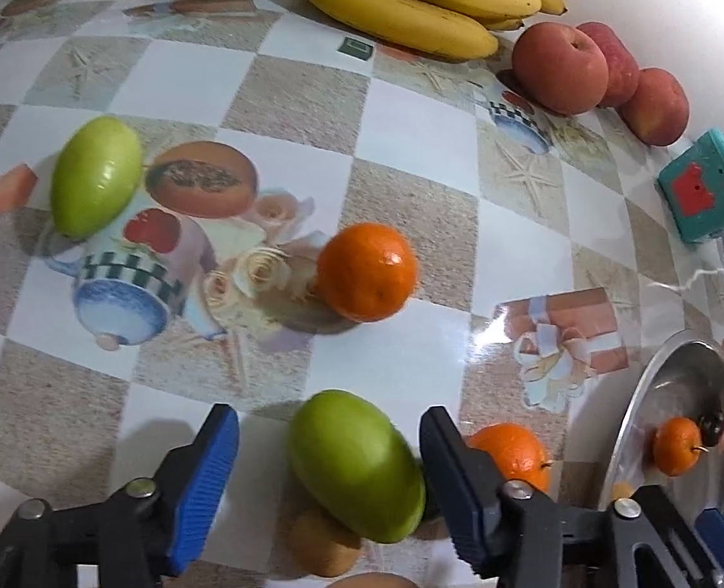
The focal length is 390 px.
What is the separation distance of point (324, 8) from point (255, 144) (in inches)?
4.92

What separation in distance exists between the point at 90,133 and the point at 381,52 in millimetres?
179

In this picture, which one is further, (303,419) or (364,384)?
(364,384)

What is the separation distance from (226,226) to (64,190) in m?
0.070

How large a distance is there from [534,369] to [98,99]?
265 mm

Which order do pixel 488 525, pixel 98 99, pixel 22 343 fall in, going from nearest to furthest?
1. pixel 488 525
2. pixel 22 343
3. pixel 98 99

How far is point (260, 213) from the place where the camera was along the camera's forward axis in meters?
0.162

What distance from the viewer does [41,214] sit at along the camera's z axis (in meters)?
0.134

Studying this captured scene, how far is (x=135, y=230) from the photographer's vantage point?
14.6 cm

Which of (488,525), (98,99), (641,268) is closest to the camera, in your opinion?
(488,525)

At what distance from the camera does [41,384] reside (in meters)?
0.115

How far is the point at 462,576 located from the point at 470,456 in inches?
3.83

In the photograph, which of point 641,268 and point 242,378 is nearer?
point 242,378

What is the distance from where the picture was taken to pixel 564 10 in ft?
0.752

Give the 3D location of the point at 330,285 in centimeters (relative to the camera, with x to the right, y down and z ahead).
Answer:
(-1.1, -0.3, 13.7)

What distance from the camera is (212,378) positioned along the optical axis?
0.138 meters

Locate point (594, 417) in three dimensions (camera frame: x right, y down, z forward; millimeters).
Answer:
(128, 64, 178)

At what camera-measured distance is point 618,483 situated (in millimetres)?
156

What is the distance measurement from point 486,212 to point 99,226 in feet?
0.590

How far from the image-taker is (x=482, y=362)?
0.169 m

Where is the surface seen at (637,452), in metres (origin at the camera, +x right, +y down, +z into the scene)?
(0.171, 0.093, 0.181)

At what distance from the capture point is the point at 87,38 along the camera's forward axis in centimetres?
16.5

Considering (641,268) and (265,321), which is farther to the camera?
(641,268)
